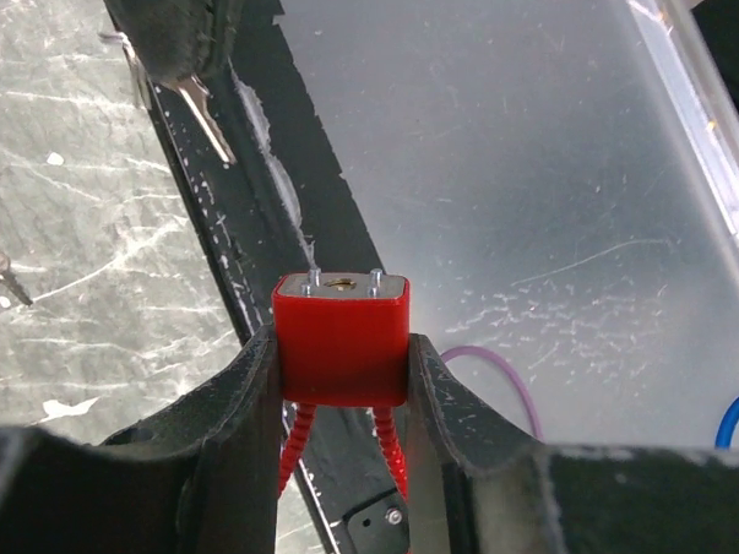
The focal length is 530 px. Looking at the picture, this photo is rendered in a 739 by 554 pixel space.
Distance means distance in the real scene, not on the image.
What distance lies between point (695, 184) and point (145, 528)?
633 mm

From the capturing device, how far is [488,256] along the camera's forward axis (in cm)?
46.5

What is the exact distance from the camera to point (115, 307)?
377mm

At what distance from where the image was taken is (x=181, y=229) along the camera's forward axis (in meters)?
0.399

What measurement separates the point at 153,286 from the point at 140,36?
1.021 ft

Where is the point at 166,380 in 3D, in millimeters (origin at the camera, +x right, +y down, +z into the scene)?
(-145, 74, 378)

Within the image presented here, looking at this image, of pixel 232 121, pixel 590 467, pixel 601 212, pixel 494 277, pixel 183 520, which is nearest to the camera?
pixel 590 467

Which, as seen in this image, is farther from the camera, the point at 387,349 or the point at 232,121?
the point at 232,121

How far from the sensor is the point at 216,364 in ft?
1.276

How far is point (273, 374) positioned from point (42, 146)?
36.0 centimetres

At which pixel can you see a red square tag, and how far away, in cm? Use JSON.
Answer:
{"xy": [341, 340], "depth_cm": 12.6}

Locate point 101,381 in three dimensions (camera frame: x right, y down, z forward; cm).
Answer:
(-18.6, 7.3, 36.6)

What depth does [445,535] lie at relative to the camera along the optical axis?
0.235 ft

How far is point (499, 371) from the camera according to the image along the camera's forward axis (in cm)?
44.6

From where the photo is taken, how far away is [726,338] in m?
0.528

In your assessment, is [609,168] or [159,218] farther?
[609,168]

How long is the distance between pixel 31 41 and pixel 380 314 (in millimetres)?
412

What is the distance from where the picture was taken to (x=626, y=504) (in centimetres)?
3.1
